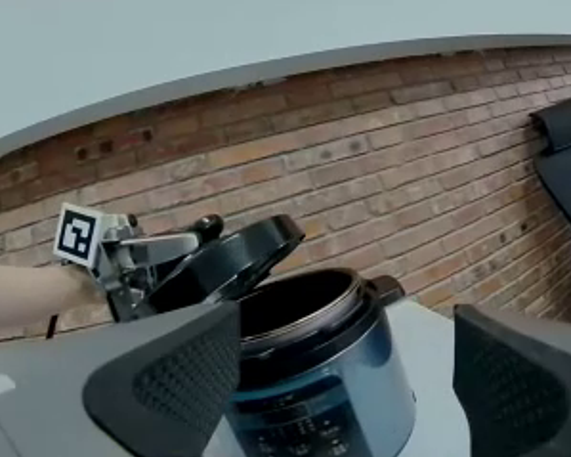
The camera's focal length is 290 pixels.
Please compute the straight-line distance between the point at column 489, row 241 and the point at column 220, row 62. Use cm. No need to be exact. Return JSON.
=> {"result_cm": 91}
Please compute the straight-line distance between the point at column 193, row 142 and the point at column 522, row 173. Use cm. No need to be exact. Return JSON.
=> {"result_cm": 104}
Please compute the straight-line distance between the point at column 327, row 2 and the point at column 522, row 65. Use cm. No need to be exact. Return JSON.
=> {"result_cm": 84}
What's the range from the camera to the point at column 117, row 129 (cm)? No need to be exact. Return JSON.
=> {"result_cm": 71}
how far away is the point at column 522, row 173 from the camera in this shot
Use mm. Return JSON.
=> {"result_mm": 765}
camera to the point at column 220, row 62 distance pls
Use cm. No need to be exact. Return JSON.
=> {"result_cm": 59}
